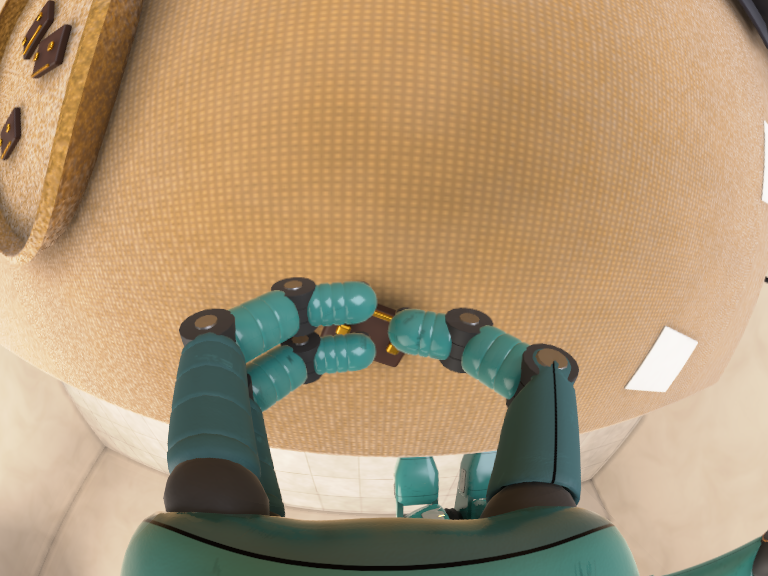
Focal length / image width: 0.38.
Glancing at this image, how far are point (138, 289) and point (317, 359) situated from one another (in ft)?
0.579

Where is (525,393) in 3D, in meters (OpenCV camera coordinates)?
(0.038, 0.029, 0.069)

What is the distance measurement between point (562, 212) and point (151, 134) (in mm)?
260

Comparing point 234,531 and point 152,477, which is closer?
point 234,531

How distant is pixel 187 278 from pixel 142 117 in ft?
0.377

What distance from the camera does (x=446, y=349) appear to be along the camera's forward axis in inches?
3.93

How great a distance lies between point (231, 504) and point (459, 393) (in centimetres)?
20.1

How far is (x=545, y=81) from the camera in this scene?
116 mm

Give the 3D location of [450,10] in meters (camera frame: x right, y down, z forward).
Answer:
(0.035, -0.147, 0.101)

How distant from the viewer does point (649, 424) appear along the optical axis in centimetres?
144.9

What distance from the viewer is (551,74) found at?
114 millimetres

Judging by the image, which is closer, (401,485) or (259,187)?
(259,187)

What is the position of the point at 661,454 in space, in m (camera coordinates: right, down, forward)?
(2.136, 1.282, 1.223)

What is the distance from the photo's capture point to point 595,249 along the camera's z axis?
0.521ft

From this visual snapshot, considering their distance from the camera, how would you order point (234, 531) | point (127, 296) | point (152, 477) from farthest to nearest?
point (152, 477), point (127, 296), point (234, 531)

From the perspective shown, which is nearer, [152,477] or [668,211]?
[668,211]

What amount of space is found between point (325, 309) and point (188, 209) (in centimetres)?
12.4

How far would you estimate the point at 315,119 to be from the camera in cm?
12.8

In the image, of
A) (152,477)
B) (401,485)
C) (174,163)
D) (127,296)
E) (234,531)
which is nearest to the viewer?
(234,531)

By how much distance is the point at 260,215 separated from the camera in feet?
0.489

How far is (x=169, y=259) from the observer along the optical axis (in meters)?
0.158

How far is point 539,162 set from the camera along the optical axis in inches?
5.40

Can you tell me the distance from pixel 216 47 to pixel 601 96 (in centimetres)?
23.0
